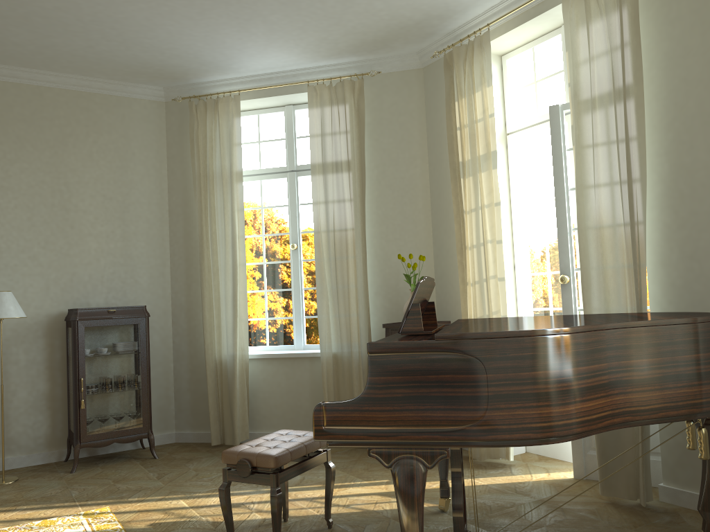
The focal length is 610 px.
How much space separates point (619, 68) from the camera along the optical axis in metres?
3.88

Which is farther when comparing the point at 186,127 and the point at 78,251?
the point at 186,127

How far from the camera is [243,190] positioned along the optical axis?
19.6 feet

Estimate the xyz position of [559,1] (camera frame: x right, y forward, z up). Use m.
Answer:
(1.48, 4.45, 1.92)

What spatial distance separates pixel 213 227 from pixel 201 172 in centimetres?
55

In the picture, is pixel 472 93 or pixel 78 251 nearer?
pixel 472 93

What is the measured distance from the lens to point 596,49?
3987mm

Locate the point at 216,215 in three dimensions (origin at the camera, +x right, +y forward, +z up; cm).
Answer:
(-136, 603, 49)

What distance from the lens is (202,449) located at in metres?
5.82

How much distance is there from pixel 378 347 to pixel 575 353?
798 mm

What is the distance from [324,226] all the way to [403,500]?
3.65m

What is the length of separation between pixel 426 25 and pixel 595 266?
2523 mm

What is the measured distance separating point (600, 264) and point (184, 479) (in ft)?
11.4

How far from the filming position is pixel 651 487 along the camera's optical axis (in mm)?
3729

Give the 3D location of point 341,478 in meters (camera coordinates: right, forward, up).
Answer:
(-0.10, 4.64, -1.60)

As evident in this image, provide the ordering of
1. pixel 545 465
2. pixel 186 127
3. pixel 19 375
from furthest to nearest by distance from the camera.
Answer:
1. pixel 186 127
2. pixel 19 375
3. pixel 545 465

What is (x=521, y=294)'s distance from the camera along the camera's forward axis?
5184 millimetres

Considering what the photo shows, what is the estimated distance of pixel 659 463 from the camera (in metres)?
4.08

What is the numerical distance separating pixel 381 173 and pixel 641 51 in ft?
8.56

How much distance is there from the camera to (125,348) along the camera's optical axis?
18.0 feet

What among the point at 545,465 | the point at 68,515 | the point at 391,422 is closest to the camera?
the point at 391,422

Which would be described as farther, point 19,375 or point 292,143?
point 292,143

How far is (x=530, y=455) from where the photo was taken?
198 inches
